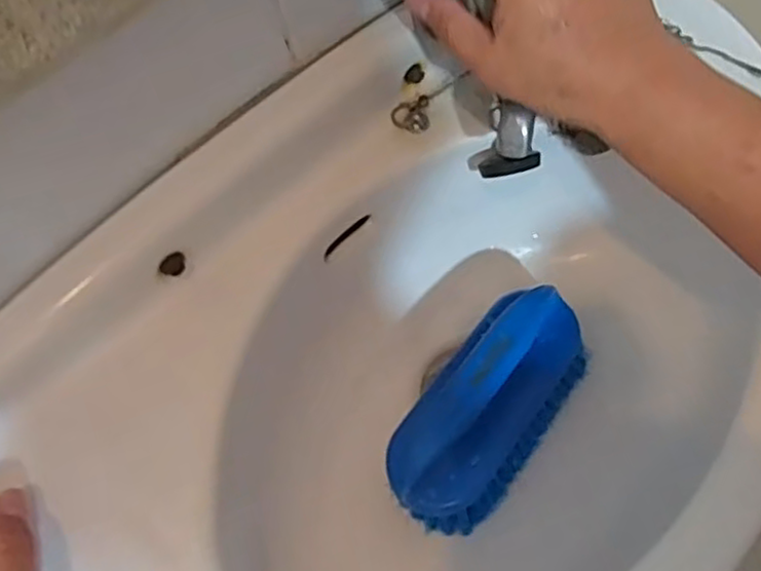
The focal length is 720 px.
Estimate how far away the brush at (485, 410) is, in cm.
39.6
